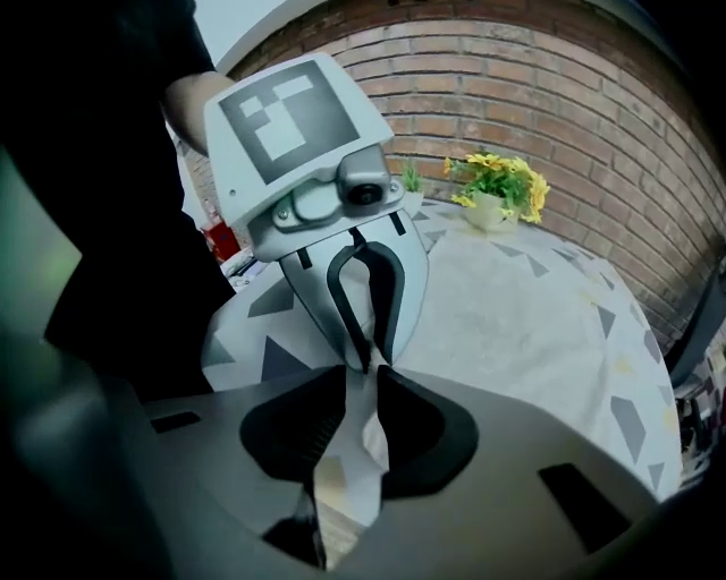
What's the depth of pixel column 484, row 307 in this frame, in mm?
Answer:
177 mm
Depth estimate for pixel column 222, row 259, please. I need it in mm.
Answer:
1291 mm
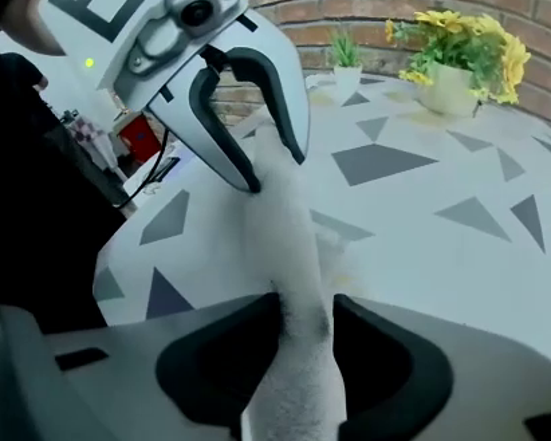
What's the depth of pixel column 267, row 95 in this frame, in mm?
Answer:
136 mm
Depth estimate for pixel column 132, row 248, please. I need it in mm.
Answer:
212 mm
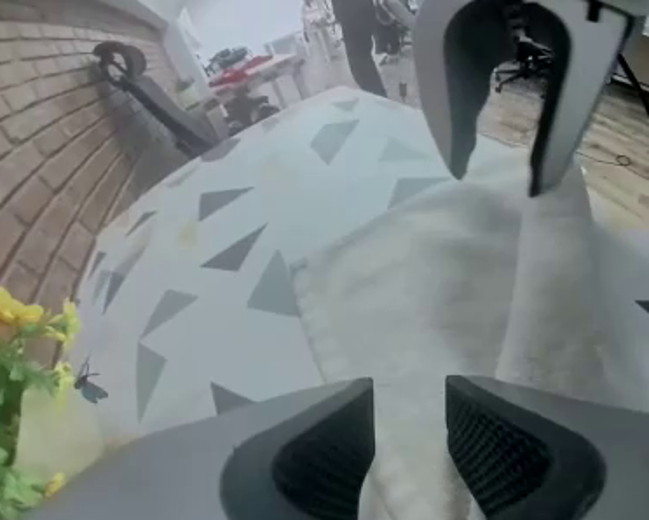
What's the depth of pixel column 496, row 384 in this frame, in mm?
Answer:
78 mm
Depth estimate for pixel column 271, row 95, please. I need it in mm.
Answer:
1397 mm
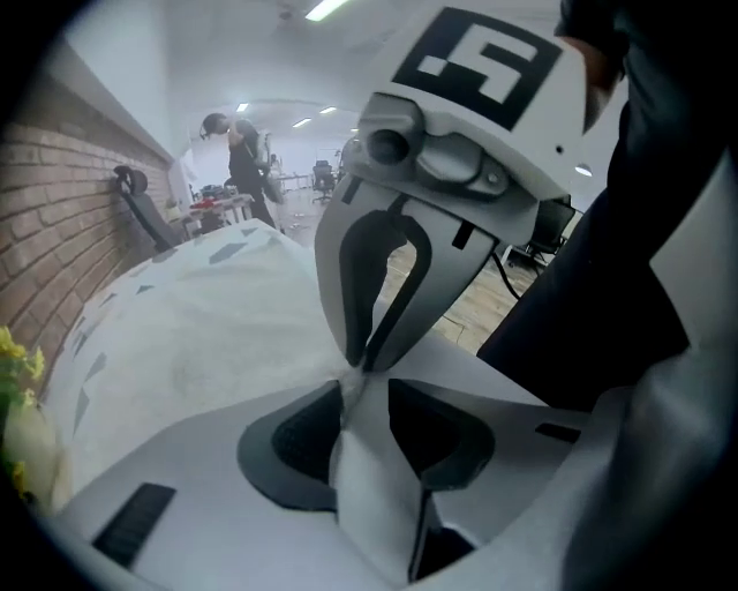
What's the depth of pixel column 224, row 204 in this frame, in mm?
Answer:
1056 mm
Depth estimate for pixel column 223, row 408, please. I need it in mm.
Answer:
86 mm
